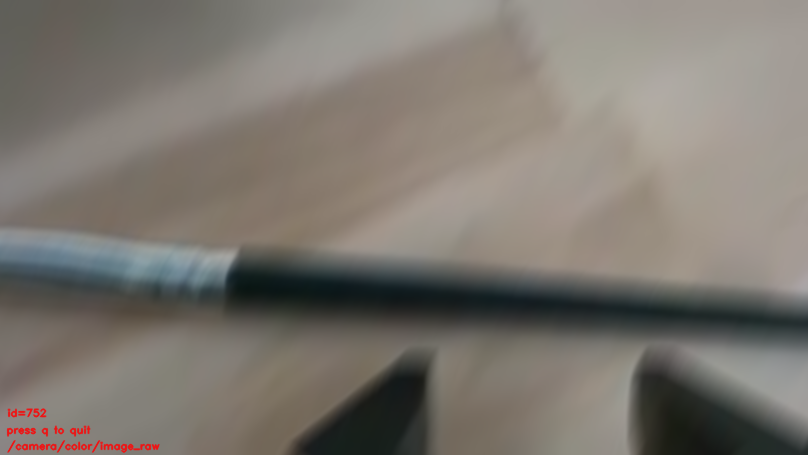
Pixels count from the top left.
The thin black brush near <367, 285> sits 2.9 centimeters from the gripper's fingertips.
